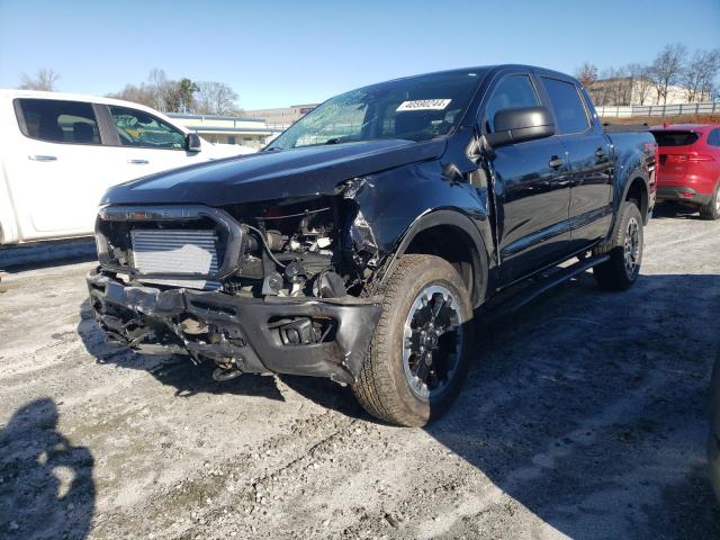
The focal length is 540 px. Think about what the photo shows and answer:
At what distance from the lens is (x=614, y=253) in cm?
521

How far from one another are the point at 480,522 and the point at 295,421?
1212mm

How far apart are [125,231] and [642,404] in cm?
307

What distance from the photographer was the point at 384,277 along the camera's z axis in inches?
101

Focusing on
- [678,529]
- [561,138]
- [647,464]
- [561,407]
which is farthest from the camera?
[561,138]

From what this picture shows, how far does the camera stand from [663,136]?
991cm

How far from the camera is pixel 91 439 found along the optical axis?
2887 mm

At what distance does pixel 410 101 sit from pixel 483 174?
805mm

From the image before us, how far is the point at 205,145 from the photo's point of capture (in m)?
8.27

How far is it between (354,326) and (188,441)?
121cm

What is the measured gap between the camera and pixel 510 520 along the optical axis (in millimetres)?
2195

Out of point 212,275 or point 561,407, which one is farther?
point 561,407

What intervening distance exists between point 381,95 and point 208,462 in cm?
271

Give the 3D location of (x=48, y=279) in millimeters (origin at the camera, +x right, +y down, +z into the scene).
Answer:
(-3719, 114, 6500)

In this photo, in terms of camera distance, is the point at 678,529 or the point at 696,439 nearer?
the point at 678,529

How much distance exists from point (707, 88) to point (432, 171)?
8637 centimetres

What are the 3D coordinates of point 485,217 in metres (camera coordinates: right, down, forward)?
(0.74, -0.31, 3.19)

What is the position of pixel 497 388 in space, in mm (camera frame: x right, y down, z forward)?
(851, 733, 3355)

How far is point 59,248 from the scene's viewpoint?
28.3ft

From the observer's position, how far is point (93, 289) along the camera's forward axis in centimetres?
305

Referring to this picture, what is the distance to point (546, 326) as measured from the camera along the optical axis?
4.45 meters

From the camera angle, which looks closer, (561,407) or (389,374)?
(389,374)

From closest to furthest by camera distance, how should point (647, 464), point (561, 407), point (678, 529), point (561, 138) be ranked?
point (678, 529) → point (647, 464) → point (561, 407) → point (561, 138)
